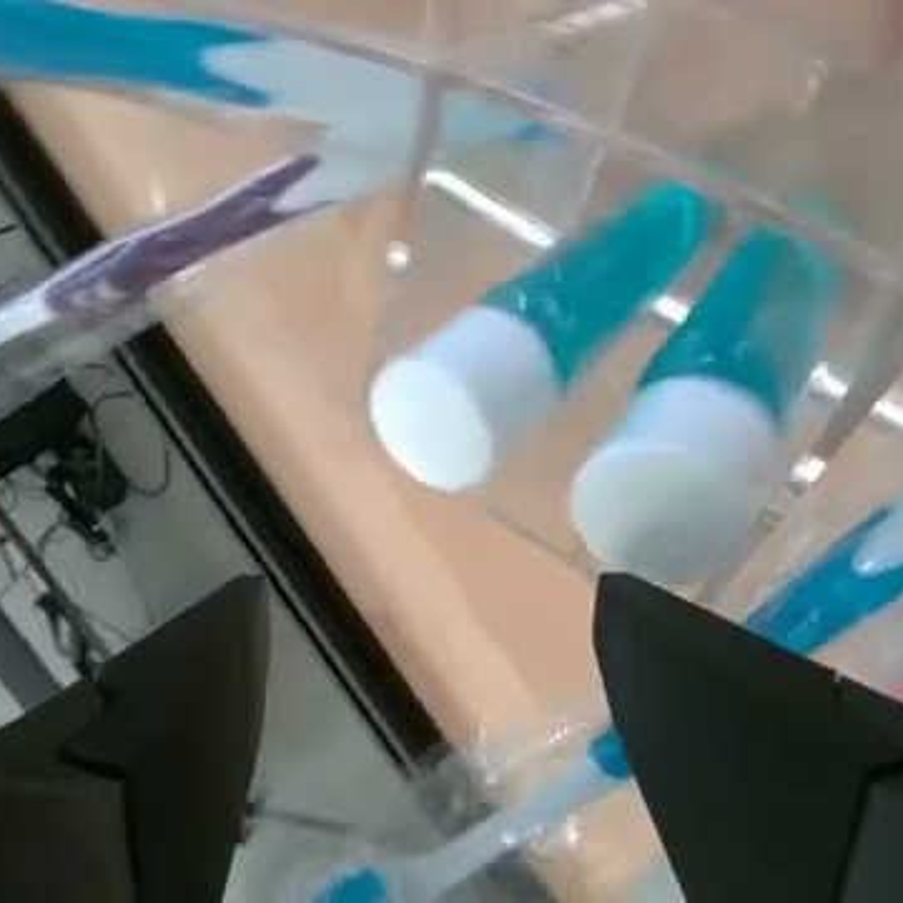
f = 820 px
Operator: What's the offset between my fingertips and the white cap near (465, 392), per axis of my own frame? [cm] Reply in plain English.
Robot: My fingers reach the white cap near (465, 392) once I move 0.5 centimeters to the right, 2.6 centimeters up and 1.2 centimeters forward.
